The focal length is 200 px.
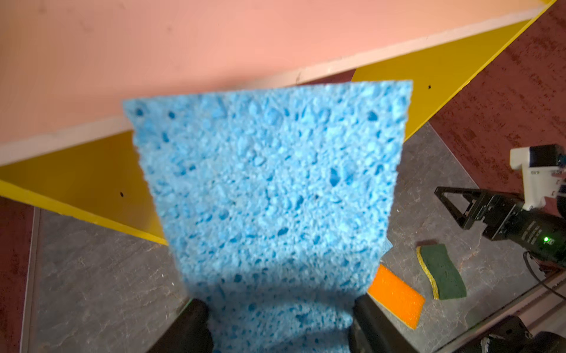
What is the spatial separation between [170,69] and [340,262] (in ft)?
0.475

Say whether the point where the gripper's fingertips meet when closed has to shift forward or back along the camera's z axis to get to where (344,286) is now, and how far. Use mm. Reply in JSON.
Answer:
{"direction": "back", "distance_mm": 20}

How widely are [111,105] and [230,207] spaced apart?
10.8 cm

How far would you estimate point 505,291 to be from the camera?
0.479 m

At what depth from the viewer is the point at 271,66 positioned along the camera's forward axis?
0.140 metres

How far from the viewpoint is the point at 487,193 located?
0.991 ft

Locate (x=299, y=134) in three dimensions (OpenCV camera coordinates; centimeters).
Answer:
(0.5, -1.1, 5.6)

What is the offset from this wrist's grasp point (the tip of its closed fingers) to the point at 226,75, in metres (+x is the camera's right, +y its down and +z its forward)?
(-0.036, -0.113, 0.038)

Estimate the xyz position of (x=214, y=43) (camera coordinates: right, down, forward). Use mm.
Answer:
(-48, -90, 145)

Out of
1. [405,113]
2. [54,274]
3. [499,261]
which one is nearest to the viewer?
[405,113]

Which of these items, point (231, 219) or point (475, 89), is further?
point (475, 89)

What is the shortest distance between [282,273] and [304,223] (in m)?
0.021

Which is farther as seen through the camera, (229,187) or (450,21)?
(450,21)

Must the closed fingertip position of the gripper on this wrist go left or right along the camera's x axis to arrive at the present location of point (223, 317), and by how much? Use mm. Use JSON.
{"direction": "left", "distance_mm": 22}

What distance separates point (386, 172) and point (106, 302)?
1.912 feet

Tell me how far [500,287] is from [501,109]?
0.433 m

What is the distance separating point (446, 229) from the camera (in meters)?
0.530

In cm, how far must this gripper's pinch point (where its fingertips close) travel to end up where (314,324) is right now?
2.1

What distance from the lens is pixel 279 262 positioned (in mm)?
71

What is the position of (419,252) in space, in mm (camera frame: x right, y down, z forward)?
(340, 177, 486)

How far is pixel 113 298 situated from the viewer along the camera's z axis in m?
0.416

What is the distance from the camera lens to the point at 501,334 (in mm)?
434

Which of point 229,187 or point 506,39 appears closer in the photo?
point 229,187

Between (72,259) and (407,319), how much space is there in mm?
738

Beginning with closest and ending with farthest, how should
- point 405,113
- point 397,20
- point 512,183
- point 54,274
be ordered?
point 405,113
point 397,20
point 54,274
point 512,183

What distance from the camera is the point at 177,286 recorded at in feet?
1.421

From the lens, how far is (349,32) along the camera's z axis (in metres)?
0.163
